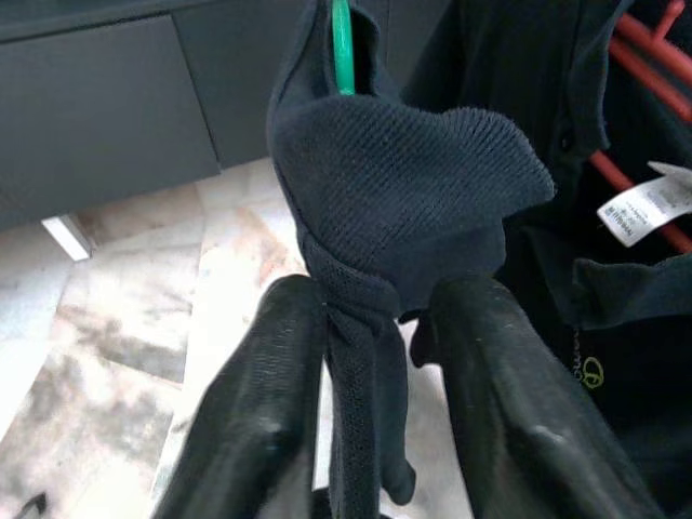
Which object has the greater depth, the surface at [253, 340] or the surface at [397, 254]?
the surface at [397, 254]
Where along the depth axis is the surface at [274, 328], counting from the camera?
7.1 cm
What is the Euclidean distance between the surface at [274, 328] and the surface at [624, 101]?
23.6 cm
